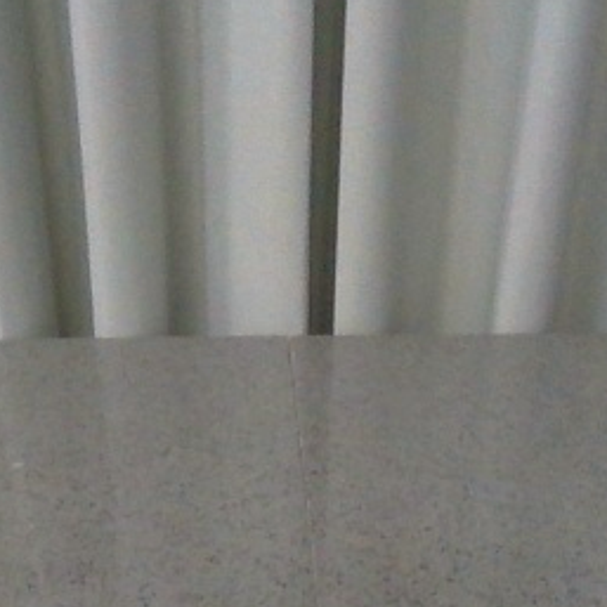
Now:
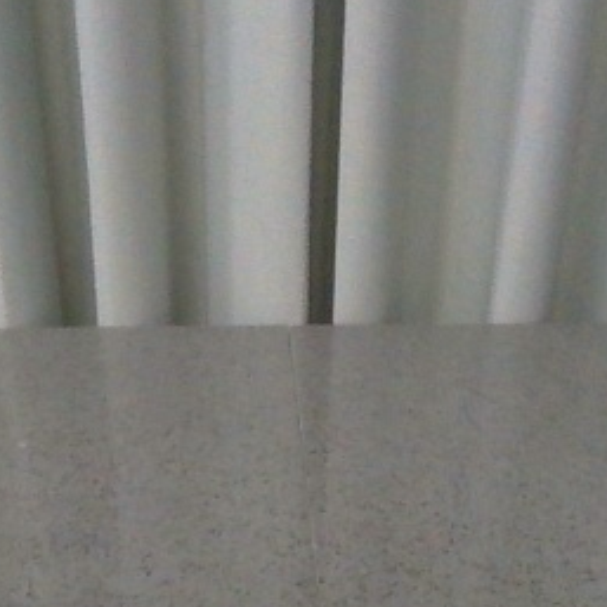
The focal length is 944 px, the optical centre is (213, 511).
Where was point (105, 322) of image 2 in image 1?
[102, 333]
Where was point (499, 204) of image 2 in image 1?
[503, 211]
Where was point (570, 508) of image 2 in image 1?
[576, 533]
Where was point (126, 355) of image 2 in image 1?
[123, 368]
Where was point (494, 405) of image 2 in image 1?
[498, 420]
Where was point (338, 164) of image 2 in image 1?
[339, 171]
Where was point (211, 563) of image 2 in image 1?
[210, 593]
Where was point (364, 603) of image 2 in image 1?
out of view
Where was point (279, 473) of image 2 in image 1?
[280, 495]
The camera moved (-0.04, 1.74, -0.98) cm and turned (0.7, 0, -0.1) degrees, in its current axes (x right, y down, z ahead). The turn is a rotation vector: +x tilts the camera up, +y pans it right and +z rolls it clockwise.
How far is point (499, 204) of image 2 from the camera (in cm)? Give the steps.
Match in image 1: (503, 211)
Lens distortion: small
Without the rotation = (503, 211) rotated by (-0.7, 0, 0.1) degrees = (502, 224)
Shift in y = 224 - 204 = 20 px
Pixels from centre = 224 - 511 = -287 px
Depth = (focal length × move down - pixels from centre × move ahead) / shift = (944 × 1.74 - (-287) × (-0.98)) / 20 = (1642.56 - 281.26) / 20 = 1361.3 / 20 = 68.1 cm
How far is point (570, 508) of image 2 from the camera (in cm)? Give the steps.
Match in image 1: (576, 533)
Lens distortion: small
Without the rotation = (576, 533) rotated by (-0.7, 0, 0.1) degrees = (576, 545)
Shift in y = 545 - 508 = 37 px
Pixels from centre = 545 - 511 = 34 px
Depth = (focal length × move down - pixels from centre × move ahead) / shift = (944 × 1.74 - 34 × (-0.98)) / 37 = (1642.56 - (-33.32)) / 37 = 1675.88 / 37 = 45.3 cm
